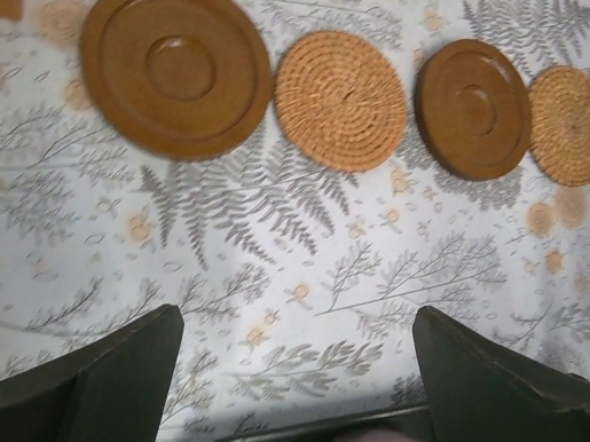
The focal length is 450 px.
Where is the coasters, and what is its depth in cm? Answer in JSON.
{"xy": [341, 100], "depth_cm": 30.2}
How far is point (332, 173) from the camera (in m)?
0.304
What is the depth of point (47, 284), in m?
0.239
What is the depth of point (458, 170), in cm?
33.1
